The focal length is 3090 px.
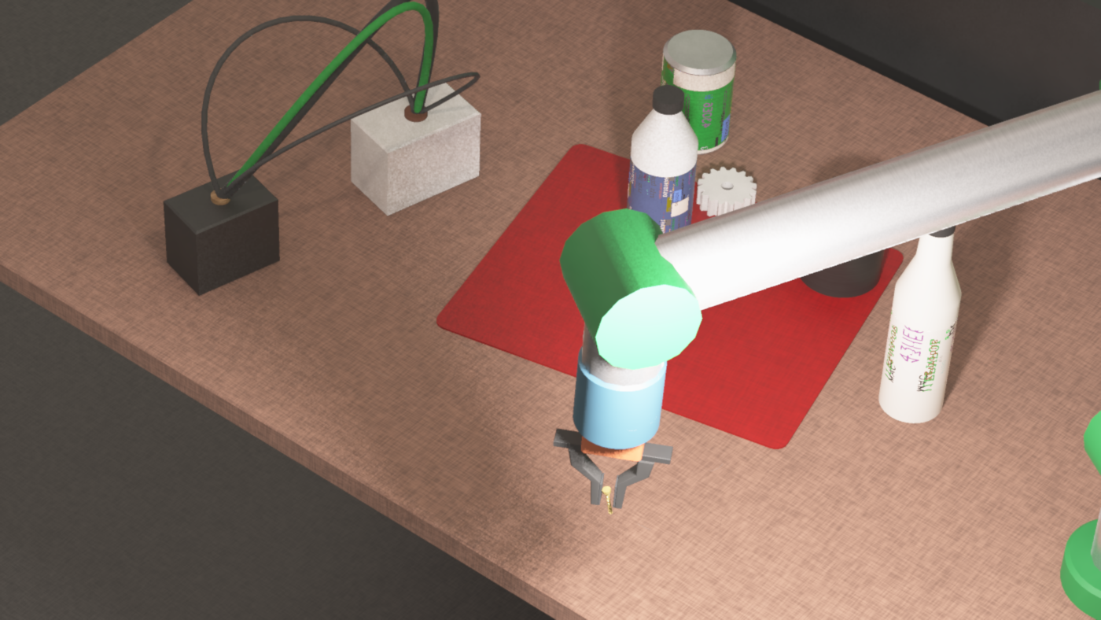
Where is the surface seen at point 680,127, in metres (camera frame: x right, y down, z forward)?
(0.124, -0.174, 2.934)

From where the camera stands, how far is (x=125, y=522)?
379.2 cm

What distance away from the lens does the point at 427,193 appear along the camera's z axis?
121.27 inches

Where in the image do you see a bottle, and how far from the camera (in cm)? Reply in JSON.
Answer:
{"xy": [664, 162], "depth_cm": 293.7}

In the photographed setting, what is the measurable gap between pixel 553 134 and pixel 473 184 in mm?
117

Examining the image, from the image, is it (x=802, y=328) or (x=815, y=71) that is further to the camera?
(x=815, y=71)

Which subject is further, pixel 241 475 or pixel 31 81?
pixel 31 81

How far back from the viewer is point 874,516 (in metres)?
2.781

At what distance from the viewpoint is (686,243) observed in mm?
2279

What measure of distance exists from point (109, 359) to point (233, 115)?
90.8 centimetres

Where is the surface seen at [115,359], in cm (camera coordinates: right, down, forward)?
(-56.4, 6.5, 400.7)

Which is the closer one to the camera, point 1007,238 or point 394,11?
point 394,11

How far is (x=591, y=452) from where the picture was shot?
2.394 metres

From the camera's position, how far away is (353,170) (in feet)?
10.125

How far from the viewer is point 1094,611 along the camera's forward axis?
2.688 metres

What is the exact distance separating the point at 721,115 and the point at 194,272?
567 mm

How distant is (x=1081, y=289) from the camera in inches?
119.03

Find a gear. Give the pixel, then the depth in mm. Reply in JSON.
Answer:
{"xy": [725, 191], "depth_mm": 3079}

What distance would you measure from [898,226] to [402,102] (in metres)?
0.880
